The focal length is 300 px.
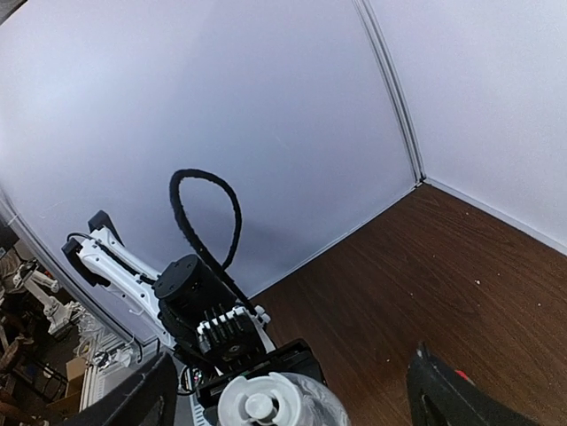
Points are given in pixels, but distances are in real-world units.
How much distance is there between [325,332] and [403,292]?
0.18m

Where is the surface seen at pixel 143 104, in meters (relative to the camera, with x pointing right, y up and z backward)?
(-0.310, 0.228, -0.566)

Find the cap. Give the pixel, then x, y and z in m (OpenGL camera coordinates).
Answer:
[259,402], at (-0.010, -0.069, -0.094)

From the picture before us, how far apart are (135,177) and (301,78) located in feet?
1.46

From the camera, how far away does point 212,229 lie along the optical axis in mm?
726

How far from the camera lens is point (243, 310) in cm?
18.5

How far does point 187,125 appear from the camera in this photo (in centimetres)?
61.8

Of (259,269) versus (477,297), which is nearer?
(477,297)

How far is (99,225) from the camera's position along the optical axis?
0.39m

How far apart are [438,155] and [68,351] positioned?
3428 mm

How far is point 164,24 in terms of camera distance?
0.51m

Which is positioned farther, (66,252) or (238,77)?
(238,77)

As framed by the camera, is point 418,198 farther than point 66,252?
Yes

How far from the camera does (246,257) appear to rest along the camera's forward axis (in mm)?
789

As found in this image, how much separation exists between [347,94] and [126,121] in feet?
1.75

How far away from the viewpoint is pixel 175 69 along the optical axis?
0.56 m

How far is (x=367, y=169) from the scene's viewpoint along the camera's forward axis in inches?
32.33

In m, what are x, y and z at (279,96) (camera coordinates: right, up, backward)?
(-0.019, 0.266, -0.665)
